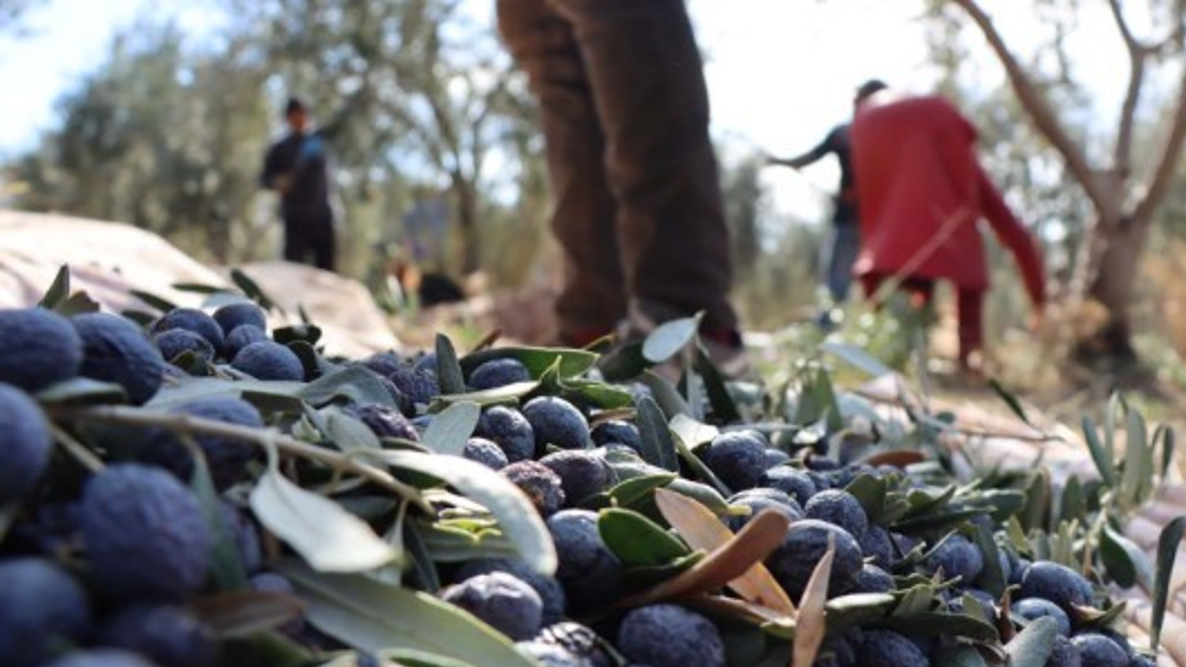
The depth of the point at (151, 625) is 0.356 metres.
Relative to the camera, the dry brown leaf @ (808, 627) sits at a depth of 0.400 metres.
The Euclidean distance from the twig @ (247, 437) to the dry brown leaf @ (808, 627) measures 0.124 metres.
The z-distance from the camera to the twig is 0.388 metres.
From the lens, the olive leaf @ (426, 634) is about 0.383 metres away.
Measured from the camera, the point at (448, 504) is 0.408 metres away.
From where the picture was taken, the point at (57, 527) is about 0.368 metres away.
